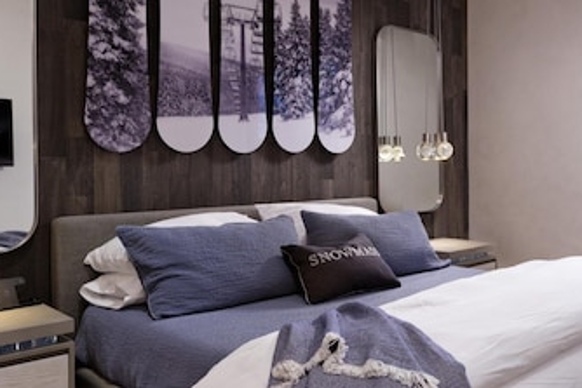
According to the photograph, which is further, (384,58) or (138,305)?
(384,58)

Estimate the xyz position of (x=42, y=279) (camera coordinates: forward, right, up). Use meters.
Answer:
(3.05, -1.07, -0.37)

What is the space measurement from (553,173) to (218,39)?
2557 millimetres

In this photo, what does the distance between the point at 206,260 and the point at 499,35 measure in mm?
3141

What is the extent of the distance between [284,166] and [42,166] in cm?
135

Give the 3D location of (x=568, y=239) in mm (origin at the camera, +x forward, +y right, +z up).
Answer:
(4353, 1998, -332)

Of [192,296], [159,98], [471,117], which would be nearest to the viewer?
[192,296]

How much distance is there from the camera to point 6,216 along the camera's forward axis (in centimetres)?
293

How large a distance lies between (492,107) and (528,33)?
63 centimetres

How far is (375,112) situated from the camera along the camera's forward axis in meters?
4.34

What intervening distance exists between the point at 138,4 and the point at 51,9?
397 millimetres

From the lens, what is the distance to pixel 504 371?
1.75m

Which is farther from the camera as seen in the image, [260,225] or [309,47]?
[309,47]

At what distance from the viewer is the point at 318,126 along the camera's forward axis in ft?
13.2

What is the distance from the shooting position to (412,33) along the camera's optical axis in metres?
4.53

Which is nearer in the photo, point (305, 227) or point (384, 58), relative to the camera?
point (305, 227)

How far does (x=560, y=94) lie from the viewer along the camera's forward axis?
171 inches

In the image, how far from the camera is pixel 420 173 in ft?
15.1

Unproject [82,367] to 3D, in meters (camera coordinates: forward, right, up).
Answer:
(2.94, -0.87, -0.74)

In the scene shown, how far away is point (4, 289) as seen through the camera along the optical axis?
2.79 meters

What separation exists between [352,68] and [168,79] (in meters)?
1.36

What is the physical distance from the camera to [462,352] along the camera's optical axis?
5.91ft

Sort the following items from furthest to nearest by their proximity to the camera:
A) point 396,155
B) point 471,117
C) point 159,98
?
point 471,117 > point 396,155 > point 159,98
